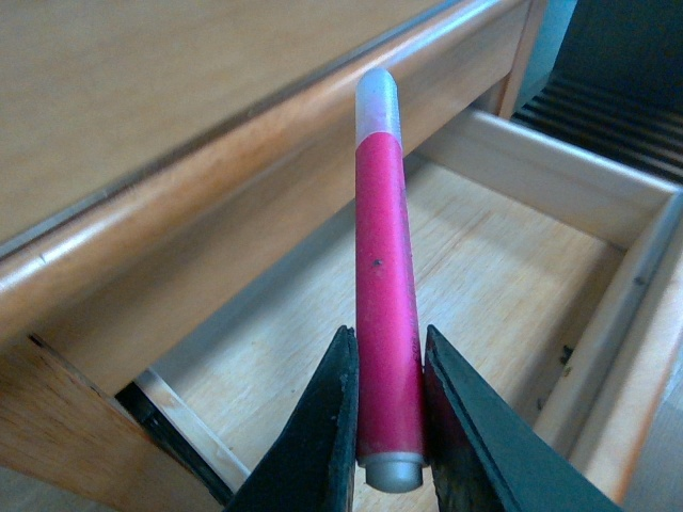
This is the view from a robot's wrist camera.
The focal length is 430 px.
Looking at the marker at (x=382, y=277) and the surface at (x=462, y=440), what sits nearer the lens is the surface at (x=462, y=440).
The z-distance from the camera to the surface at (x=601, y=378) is 22.3 cm.
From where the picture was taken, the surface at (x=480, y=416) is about 7.0 cm away.
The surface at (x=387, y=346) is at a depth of 9.3 cm.
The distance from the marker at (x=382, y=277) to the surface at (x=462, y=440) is 4.3 cm.
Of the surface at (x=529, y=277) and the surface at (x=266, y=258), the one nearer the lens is the surface at (x=266, y=258).
